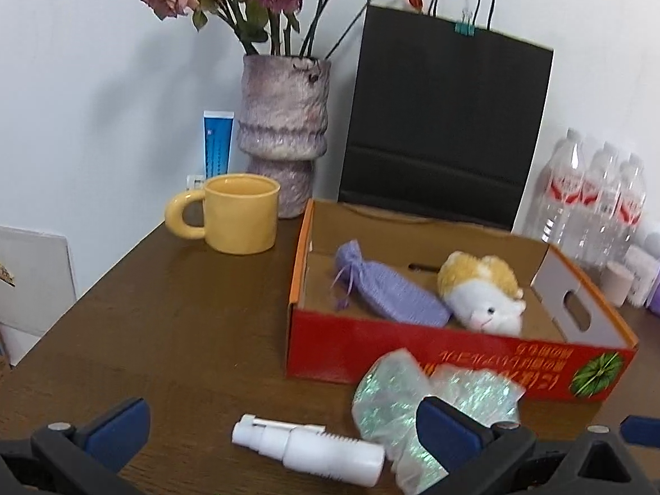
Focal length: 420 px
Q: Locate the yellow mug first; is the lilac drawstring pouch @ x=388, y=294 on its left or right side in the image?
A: right
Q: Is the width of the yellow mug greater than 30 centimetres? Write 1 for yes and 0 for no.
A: 0
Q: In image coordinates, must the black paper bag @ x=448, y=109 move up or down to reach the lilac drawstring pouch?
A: down
